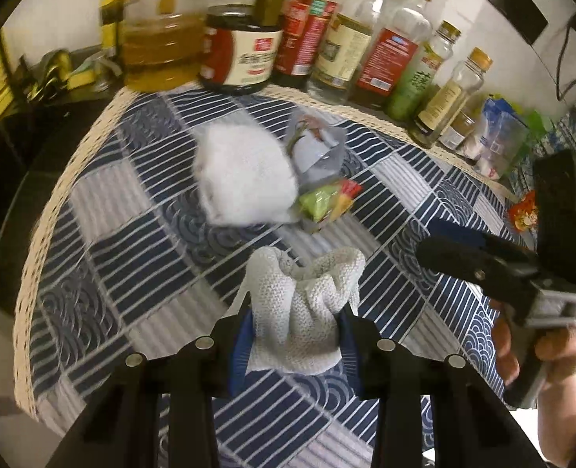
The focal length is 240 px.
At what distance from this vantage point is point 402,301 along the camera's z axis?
20.4cm

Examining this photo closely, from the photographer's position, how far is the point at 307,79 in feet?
0.994

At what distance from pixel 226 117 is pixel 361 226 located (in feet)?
0.633

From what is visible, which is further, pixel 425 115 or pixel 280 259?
pixel 425 115

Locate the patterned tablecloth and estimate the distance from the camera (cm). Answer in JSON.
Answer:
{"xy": [147, 226], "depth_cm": 17.6}

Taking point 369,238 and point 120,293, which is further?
point 369,238

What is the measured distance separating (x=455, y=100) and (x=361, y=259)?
31.9 centimetres

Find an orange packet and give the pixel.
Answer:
(525, 215)

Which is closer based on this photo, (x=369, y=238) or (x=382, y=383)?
(x=382, y=383)

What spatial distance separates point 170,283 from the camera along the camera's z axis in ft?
0.534

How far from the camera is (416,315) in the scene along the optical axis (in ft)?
0.657

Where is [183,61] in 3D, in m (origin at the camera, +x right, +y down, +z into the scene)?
(-0.141, -0.230, 0.241)

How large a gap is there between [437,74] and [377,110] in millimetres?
125

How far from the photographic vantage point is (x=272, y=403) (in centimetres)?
14.1

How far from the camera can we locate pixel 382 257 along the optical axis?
8.63 inches

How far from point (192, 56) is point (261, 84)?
0.107 metres

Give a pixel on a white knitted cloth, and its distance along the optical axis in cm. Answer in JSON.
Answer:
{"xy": [299, 309], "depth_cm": 9.8}

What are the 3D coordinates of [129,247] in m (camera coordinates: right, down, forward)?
(-0.127, 0.010, 0.164)

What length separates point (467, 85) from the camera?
0.227m

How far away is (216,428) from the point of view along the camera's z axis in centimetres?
12.2

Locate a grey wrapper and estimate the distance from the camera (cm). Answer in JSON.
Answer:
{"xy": [315, 149], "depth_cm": 18.7}
